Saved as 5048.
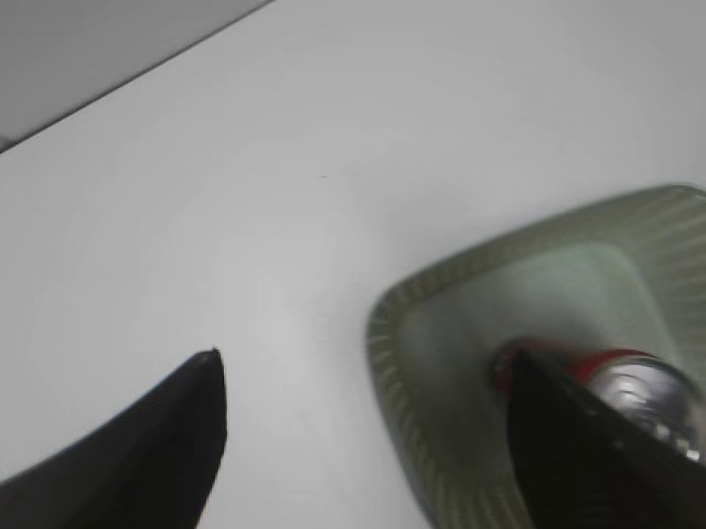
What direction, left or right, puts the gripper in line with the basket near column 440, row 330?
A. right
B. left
A
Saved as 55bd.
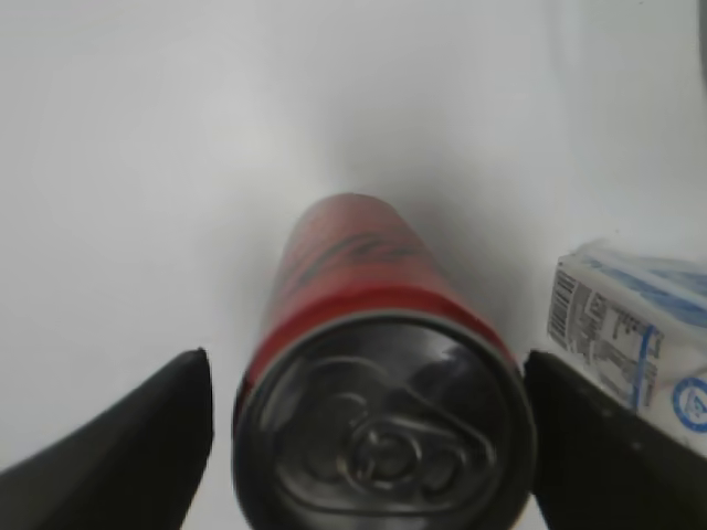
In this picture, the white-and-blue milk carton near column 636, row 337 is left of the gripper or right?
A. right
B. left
A
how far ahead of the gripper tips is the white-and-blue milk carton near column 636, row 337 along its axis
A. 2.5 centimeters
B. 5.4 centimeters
B
